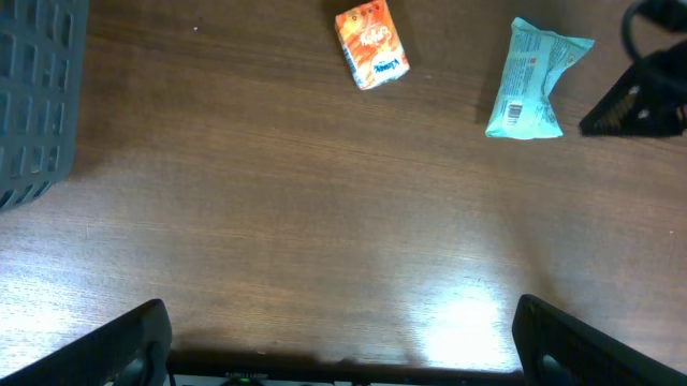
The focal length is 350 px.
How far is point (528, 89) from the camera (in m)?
0.368
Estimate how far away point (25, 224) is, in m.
0.340
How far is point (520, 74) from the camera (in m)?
0.370
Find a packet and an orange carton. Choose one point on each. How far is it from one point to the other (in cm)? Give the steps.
Packet: pixel (544, 53), depth ≈ 36.4 cm
Orange carton: pixel (366, 30), depth ≈ 34.0 cm
Gap in the image plane ≈ 19.0 cm
Depth gap = 36.4 - 34.0 = 2.4 cm
Total distance = √(gap in the image plane² + depth gap²) = √(19.0² + 2.4²) = 19.2 cm
